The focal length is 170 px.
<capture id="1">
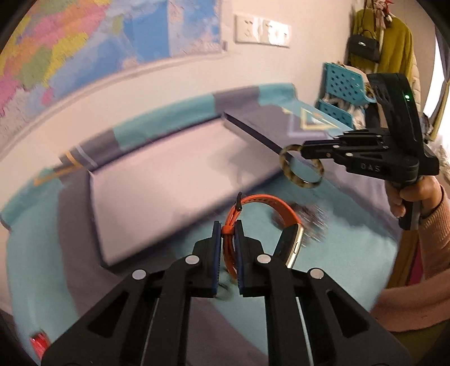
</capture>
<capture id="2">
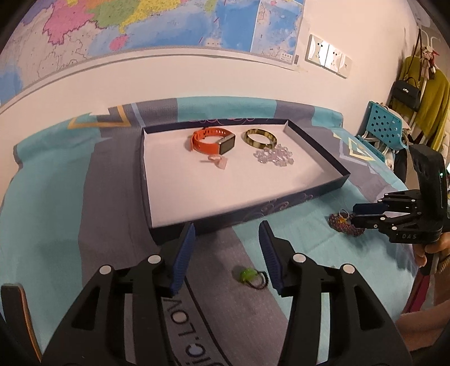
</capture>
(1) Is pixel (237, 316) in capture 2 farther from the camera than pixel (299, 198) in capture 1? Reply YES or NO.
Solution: NO
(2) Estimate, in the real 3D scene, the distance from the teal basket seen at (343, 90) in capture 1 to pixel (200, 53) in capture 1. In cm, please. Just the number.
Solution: 72.1
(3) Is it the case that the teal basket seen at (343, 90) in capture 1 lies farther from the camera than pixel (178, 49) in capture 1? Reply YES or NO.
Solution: YES
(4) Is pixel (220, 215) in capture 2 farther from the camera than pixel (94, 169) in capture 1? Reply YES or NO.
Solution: NO
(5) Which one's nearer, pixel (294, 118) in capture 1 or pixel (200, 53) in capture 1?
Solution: pixel (200, 53) in capture 1
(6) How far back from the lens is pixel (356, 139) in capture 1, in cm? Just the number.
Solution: 16.7
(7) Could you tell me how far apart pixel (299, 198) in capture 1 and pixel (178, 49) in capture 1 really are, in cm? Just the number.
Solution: 38.0
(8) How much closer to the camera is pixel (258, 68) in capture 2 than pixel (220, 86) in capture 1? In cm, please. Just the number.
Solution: 7.4
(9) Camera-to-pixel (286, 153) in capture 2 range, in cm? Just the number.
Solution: 29.1
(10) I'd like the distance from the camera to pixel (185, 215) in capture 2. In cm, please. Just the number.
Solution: 17.5
